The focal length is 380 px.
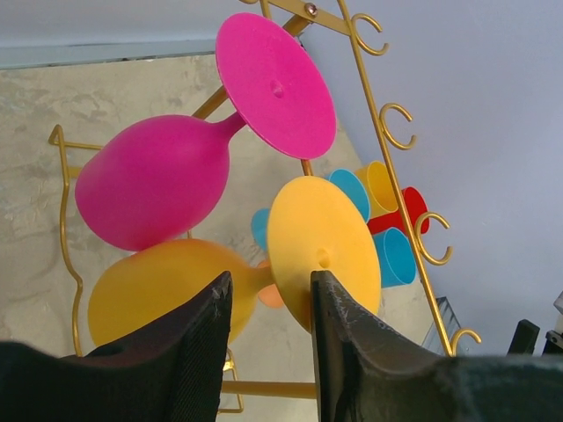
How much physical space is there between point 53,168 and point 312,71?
1.147ft

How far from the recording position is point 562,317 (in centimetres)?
40.2

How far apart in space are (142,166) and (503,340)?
95.1 centimetres

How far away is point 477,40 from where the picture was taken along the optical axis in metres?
0.693

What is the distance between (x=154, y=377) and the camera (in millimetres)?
62

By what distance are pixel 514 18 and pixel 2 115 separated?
2.574 feet

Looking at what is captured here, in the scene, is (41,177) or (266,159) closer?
(41,177)

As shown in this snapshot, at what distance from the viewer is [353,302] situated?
109mm

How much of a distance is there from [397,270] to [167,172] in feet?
1.394

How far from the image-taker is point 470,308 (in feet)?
2.933

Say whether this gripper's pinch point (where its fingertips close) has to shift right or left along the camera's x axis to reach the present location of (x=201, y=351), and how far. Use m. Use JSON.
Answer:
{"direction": "left", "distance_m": 0.019}

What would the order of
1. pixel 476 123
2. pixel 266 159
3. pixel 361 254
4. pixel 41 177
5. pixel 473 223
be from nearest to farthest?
pixel 361 254 → pixel 41 177 → pixel 266 159 → pixel 476 123 → pixel 473 223

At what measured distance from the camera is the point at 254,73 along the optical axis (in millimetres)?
170

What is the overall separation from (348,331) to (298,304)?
0.058 meters

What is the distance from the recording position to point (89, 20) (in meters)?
0.474

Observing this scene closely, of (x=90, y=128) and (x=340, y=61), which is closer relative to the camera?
(x=90, y=128)

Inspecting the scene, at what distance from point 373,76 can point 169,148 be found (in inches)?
28.51

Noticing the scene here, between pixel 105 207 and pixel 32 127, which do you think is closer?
pixel 105 207

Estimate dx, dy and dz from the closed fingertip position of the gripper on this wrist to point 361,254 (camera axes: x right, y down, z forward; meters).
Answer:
(0.039, -0.006, 0.029)

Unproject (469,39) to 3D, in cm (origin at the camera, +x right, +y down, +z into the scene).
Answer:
(35.8, -32.7, 70.1)

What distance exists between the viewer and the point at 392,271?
0.557 meters

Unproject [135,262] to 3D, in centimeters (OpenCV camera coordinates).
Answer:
(-8.7, 3.1, 23.1)

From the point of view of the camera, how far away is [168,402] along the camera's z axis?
0.225ft

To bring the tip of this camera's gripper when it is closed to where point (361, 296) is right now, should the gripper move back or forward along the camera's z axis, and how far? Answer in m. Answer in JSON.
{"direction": "forward", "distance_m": 0.020}

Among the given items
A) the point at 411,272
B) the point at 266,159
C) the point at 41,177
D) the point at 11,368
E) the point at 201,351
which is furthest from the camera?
the point at 266,159

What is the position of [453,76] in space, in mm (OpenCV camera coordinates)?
(345, -268, 740)

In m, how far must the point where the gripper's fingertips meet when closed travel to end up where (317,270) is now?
0.017
